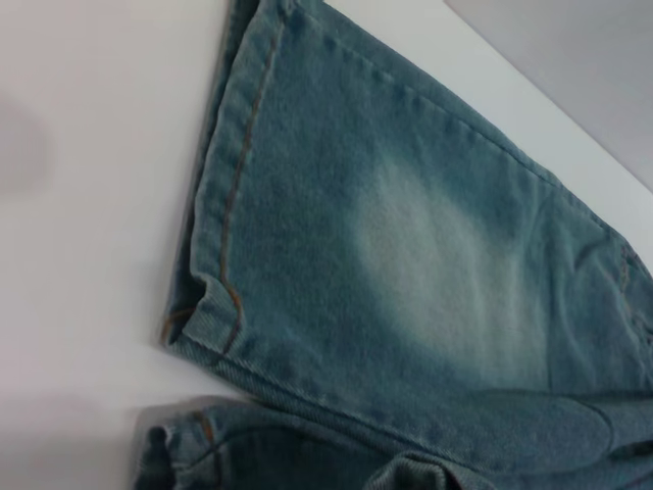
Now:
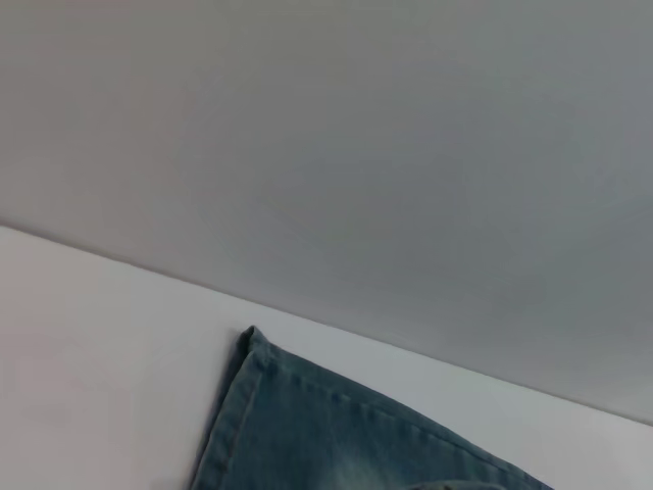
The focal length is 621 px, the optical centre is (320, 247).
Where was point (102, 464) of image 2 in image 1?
out of view
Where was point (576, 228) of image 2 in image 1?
out of view
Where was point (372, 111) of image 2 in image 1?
out of view
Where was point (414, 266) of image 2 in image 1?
out of view
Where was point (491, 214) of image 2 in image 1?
out of view
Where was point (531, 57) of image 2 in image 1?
out of view
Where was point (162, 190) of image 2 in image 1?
out of view
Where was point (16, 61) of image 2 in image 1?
out of view
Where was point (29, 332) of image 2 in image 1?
out of view
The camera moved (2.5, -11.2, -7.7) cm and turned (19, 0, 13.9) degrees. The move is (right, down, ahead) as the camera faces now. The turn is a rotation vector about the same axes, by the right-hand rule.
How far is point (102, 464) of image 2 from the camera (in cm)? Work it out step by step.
In image 1: out of view, so can't triangulate
Estimated depth ≈ 31.9 cm
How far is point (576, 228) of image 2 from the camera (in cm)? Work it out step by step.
In image 1: out of view, so can't triangulate
Estimated depth ≈ 44.2 cm
